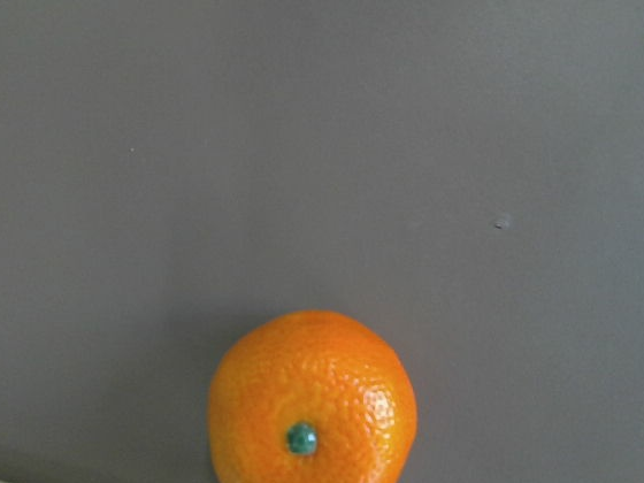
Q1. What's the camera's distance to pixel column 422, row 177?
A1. Approx. 21.9 centimetres

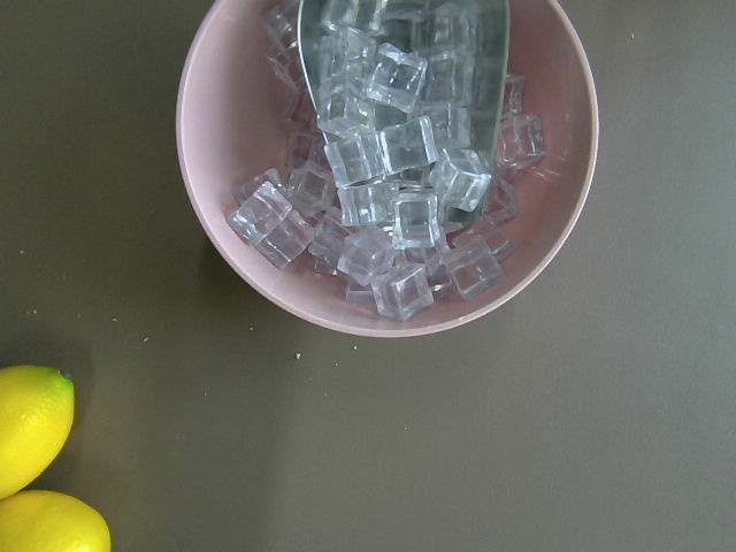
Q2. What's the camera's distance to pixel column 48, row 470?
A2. Approx. 34.2 centimetres

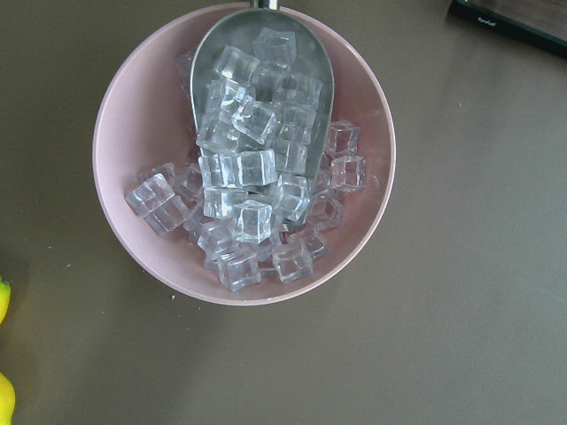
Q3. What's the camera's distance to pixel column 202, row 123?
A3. Approx. 28.2 centimetres

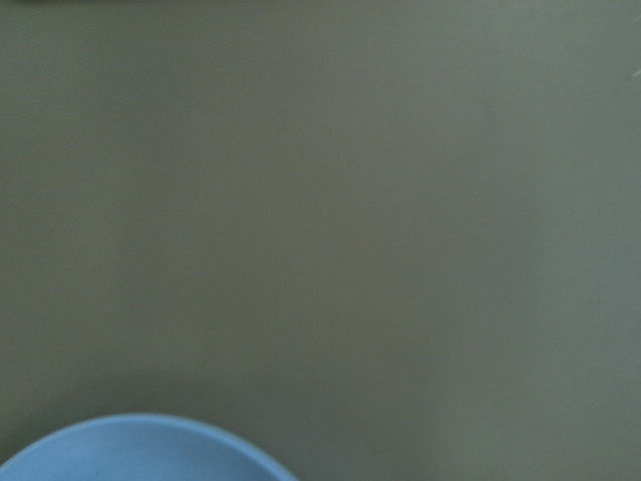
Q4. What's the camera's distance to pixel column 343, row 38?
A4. Approx. 25.4 centimetres

